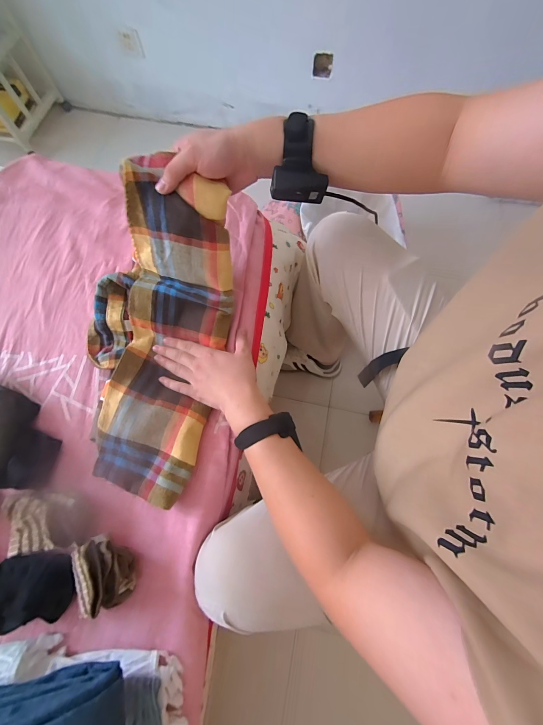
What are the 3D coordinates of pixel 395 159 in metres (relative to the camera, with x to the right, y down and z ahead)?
(0.151, -0.246, 0.352)

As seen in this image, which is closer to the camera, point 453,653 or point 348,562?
point 453,653

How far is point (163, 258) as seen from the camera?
1.433ft

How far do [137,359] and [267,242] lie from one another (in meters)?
0.340

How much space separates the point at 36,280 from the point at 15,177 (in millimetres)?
241

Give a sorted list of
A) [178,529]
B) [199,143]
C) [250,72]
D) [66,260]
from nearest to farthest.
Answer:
[199,143], [178,529], [66,260], [250,72]

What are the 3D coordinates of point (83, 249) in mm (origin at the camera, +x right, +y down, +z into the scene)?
(-365, -220, 562)

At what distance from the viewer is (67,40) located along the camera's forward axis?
114.1cm

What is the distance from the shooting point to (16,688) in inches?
12.77

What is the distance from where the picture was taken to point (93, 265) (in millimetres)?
554

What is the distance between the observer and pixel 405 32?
3.250 ft

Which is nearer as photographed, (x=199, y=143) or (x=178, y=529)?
(x=199, y=143)

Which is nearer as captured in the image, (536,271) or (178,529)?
(536,271)

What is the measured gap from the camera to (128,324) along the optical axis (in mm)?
489

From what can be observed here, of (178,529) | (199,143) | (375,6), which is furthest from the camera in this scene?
(375,6)

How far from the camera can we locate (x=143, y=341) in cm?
50.0

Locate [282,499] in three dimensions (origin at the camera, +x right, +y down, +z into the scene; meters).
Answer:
(0.013, 0.159, 0.337)

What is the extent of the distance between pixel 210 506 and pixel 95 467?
182mm

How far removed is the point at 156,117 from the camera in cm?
138.4

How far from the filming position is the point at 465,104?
1.031ft

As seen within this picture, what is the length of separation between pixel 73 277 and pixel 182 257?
0.892 feet

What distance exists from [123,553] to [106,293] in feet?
1.294

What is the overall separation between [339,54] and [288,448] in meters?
1.469
